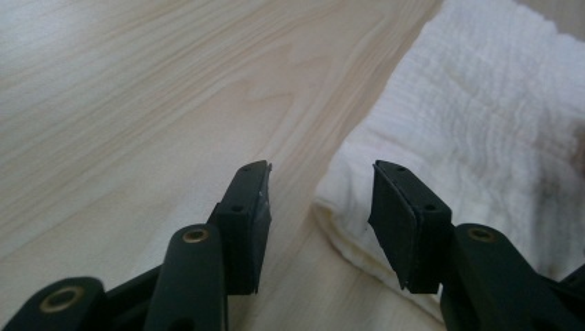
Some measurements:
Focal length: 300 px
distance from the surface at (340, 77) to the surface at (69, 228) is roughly 15 cm
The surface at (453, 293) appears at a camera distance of 7 cm.
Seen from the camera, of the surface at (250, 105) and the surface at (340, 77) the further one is the surface at (340, 77).
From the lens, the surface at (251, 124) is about 14 cm away.
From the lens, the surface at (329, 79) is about 17 cm away.
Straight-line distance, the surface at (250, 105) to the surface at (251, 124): 1 cm.
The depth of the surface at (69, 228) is 10 cm.
